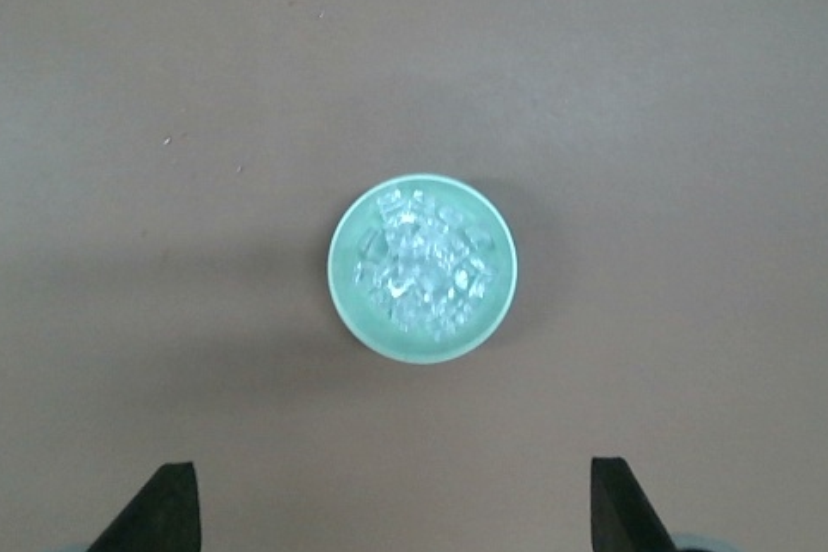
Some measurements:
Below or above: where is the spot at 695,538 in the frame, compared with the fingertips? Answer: Below
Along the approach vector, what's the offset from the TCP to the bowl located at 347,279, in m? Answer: 0.323 m
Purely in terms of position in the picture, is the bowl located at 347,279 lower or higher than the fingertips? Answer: Higher
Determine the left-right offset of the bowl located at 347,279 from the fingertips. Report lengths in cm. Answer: Left 5.2 cm
